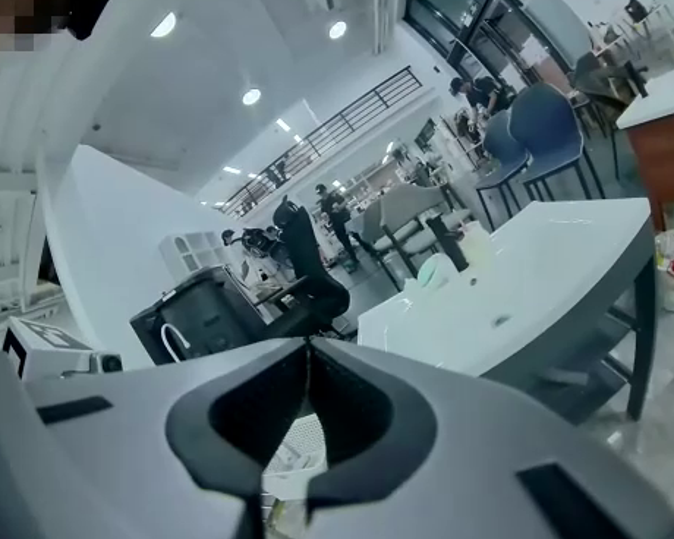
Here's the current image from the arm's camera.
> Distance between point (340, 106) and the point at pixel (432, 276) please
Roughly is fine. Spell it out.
Six hundred sixty-three centimetres.
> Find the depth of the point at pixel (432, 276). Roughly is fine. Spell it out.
Fifty-nine centimetres.
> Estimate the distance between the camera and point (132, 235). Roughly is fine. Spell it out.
Two hundred ten centimetres.
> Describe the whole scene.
A tilted, wide-angle view shows a large, bright indoor space with white walls, ceiling lights and a railing along an upper level. A gripper fills the bottom of the view, with a white table holding a few items just beyond it. Farther back are various chairs, shelves and several people in dark clothing.
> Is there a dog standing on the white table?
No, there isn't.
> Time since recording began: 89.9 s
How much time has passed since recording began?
89.9 s
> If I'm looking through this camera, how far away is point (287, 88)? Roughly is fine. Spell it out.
Four hundred eighty-five centimetres.
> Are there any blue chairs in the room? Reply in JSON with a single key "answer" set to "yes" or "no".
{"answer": "yes"}
